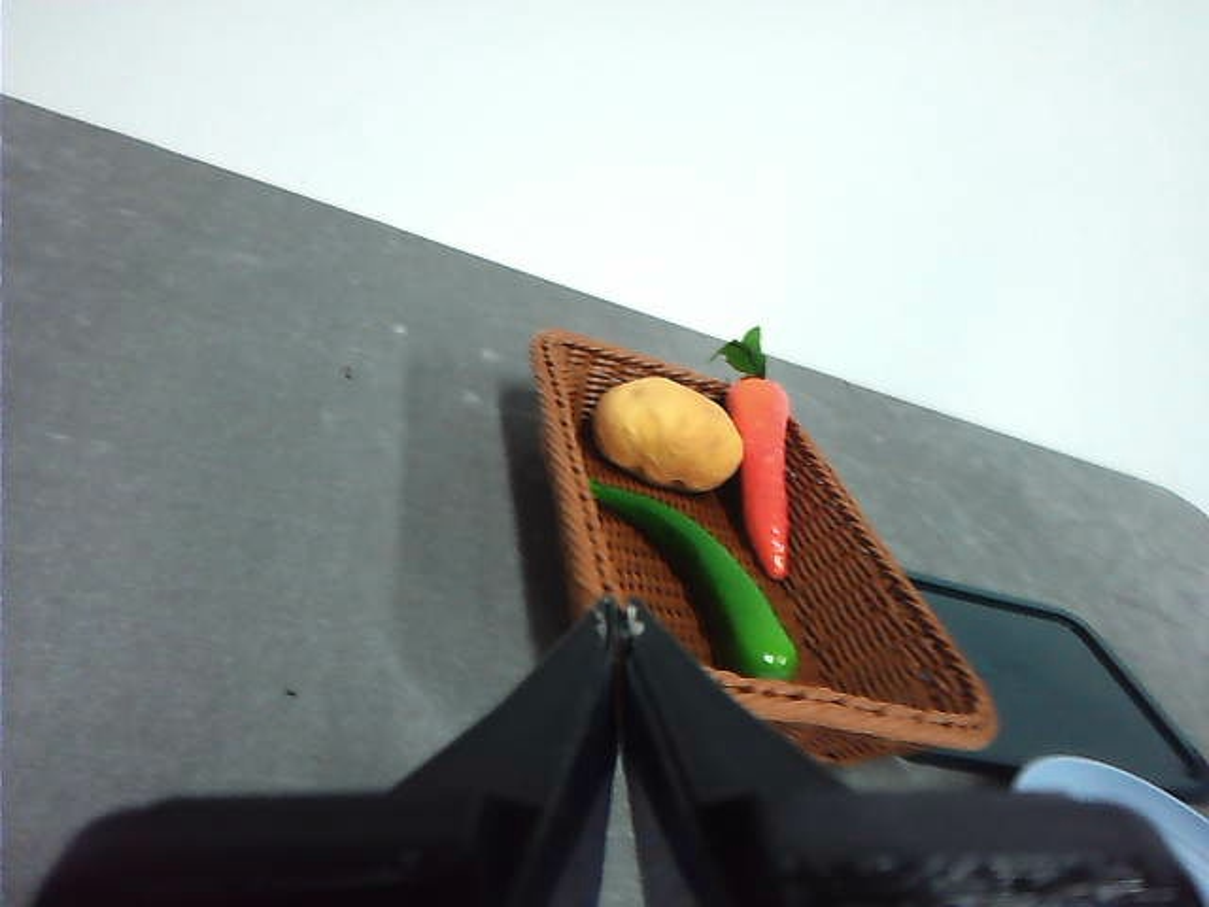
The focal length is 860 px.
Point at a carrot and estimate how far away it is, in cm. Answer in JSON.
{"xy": [760, 471], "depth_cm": 50.8}
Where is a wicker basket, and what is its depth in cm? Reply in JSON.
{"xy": [565, 492], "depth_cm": 37.9}
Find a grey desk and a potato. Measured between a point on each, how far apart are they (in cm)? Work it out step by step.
Grey desk: at (246, 492), depth: about 37.9 cm
Potato: at (667, 431), depth: about 48.6 cm
Offset across the image: about 19.4 cm
Depth offset = 48.6 - 37.9 = 10.7 cm
Straight-line distance = sqrt(offset across the image^2 + depth offset^2) = sqrt(19.4^2 + 10.7^2) = 22.2 cm
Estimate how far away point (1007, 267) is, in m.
0.88
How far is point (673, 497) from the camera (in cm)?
51.3
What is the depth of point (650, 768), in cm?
9.6
